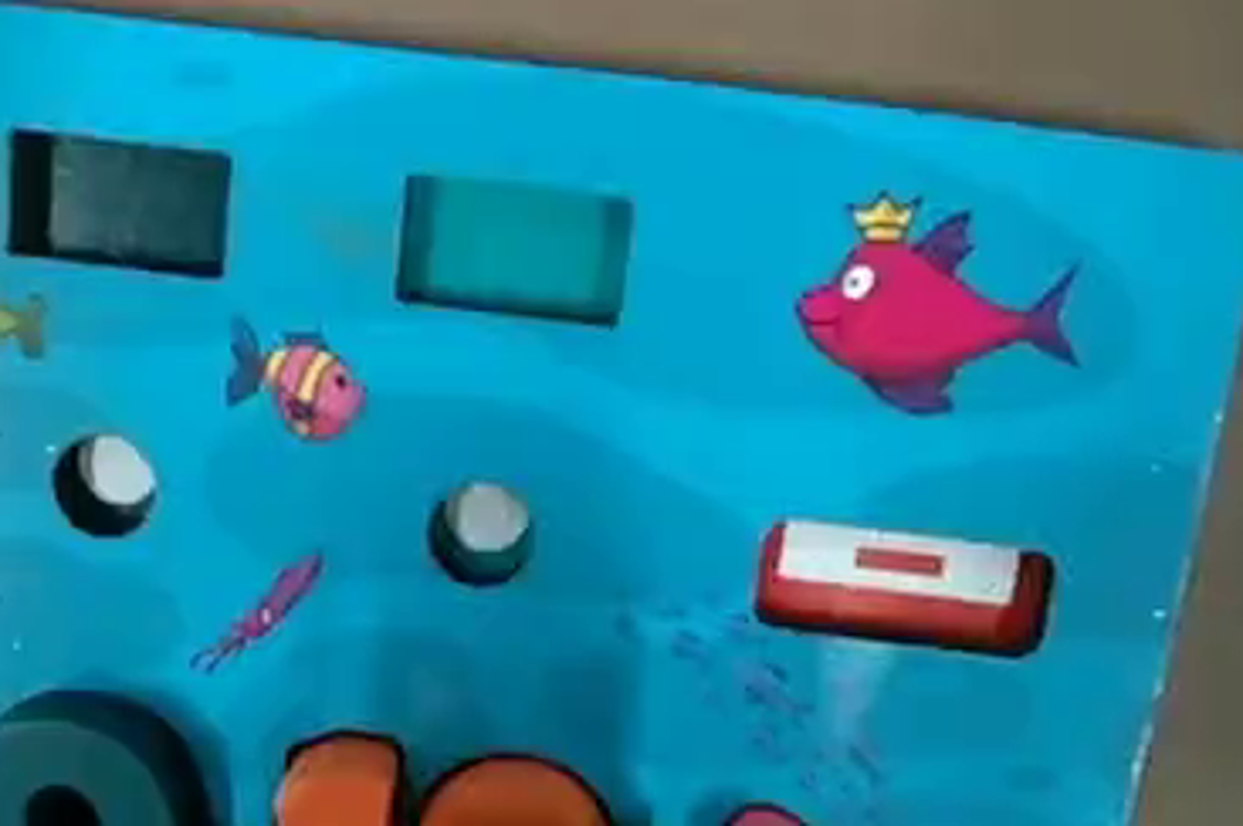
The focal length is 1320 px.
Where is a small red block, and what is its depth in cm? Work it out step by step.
Position in the image: (834, 580)
Edge pixels: (759, 570), (1048, 605)
Span in the image = √((1048 − 759)² + (605 − 570)²) = 291 px
Physical span ≈ 3.4 cm
Depth = focal length × physical span ÷ span in the image = 1320 × 3.4 ÷ 291 = 15.4 cm
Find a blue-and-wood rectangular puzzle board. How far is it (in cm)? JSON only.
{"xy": [336, 282], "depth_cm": 14.7}
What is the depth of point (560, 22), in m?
0.14
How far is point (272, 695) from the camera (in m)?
0.16
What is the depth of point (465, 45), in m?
0.14
